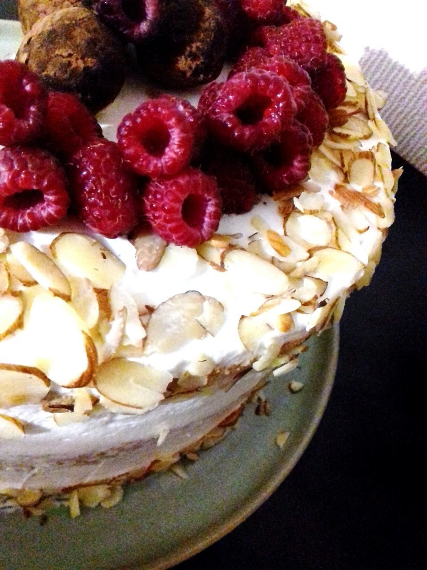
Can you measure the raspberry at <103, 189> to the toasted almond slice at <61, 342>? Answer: 3.5 cm
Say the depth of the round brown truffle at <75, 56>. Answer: 18.7 cm
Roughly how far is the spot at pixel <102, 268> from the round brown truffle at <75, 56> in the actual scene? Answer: 5.2 cm
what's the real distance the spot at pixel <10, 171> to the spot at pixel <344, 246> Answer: 8.7 cm
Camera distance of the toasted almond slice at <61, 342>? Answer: 16.9 cm
